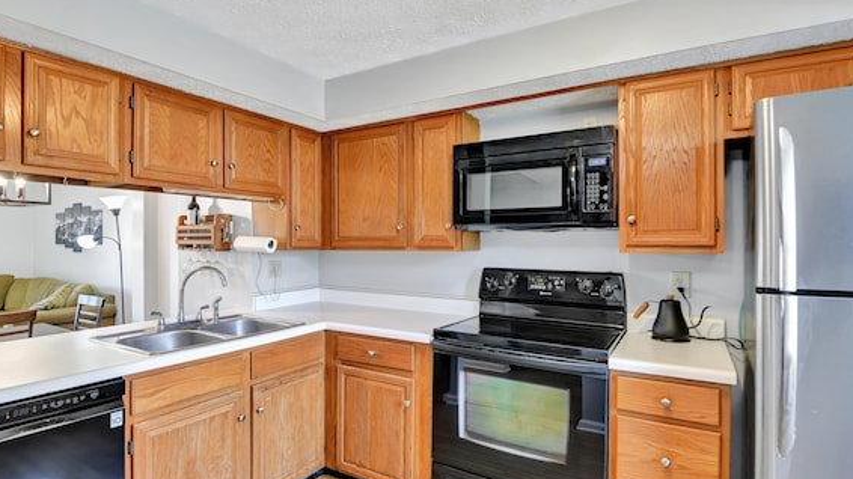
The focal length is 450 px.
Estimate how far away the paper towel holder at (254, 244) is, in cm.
253.9
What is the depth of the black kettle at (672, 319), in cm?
194.2
